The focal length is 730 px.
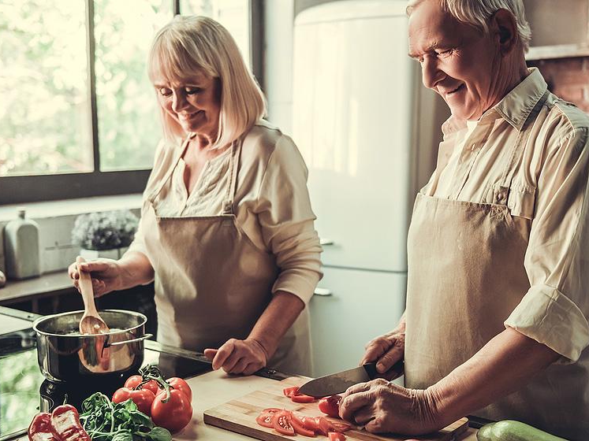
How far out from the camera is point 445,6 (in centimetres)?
125

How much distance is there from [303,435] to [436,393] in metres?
0.22

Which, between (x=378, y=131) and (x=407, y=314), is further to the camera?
(x=378, y=131)

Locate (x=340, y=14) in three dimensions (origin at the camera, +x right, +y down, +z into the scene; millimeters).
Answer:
(191, -862, 3066)

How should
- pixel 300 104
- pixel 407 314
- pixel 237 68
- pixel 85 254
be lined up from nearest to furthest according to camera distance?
pixel 407 314, pixel 237 68, pixel 85 254, pixel 300 104

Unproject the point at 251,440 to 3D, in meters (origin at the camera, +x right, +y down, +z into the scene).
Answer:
(-0.07, 0.35, 1.16)

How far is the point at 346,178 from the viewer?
10.3 feet

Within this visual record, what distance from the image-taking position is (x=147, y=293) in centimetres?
274

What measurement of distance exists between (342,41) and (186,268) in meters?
1.62

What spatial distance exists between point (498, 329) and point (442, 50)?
50 cm

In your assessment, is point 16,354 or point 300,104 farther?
point 300,104

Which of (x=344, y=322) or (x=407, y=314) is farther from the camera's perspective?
(x=344, y=322)

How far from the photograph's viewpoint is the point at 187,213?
1.80 meters

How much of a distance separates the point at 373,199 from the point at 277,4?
132 cm

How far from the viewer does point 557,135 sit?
1178 millimetres

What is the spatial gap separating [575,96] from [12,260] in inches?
103

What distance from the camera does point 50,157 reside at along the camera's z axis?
121 inches

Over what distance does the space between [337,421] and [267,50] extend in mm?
2949

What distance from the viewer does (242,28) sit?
381 centimetres

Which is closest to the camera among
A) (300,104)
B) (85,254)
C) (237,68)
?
(237,68)

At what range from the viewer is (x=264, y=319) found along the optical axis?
1.69 meters

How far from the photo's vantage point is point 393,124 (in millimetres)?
3003

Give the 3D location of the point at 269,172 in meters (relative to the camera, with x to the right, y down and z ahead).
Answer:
(-0.06, -0.12, 1.75)
